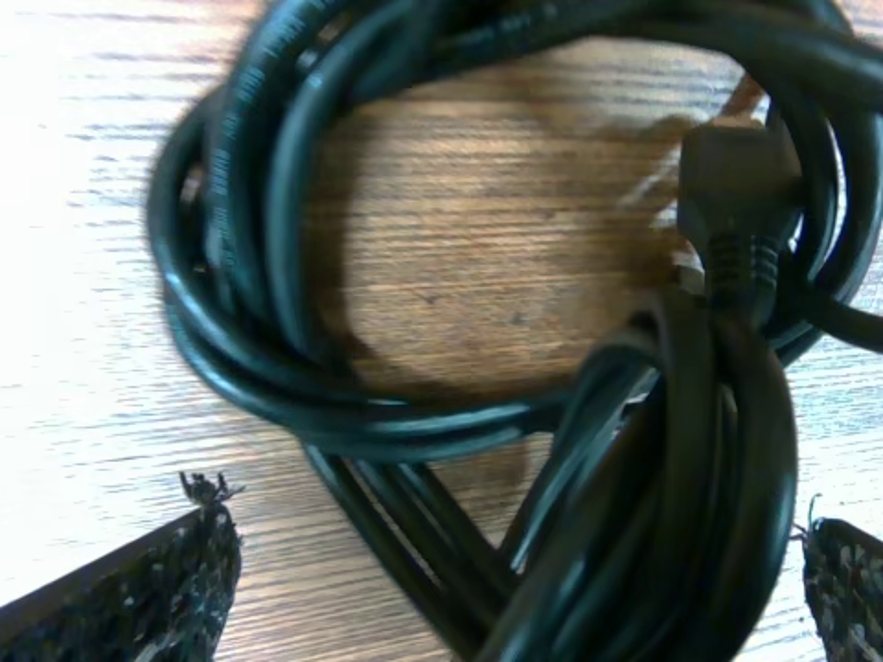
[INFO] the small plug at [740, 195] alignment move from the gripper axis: Right 37 millimetres; up 48 millimetres.
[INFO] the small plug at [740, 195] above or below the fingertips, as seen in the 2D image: Above.
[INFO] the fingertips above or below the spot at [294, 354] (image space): Below.
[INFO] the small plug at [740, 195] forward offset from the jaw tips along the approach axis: 32 millimetres.
